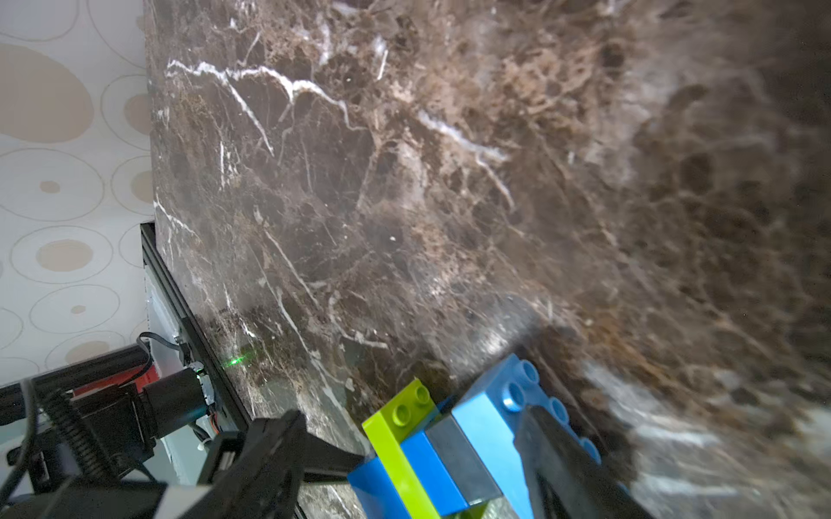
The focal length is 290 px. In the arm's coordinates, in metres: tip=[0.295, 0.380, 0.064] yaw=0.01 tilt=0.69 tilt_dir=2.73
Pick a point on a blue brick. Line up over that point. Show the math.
Blue brick: at (373, 487)
Spot straight below the gripper: (483, 355)
Error right in the image ≈ -0.044 m
Error up in the image ≈ -0.073 m
Image right, in the arm's axes = (cos(yaw), sin(yaw)) = (cos(0.01), sin(0.01)) = (1.000, 0.010)
Image up, in the arm's axes = (-sin(yaw), cos(yaw)) = (-0.010, 1.000)
Move = error right × image right + error up × image up = -0.044 × (1.000, 0.010) + (-0.073) × (-0.010, 1.000) = (-0.043, -0.073) m
Goal = tip + move = (0.295, 0.380) + (-0.043, -0.073) = (0.252, 0.307) m
Distance to move = √((-0.043)² + (-0.073)²) = 0.085 m
Already lined up (within 0.02 m)? 0.085 ≥ 0.02, so no
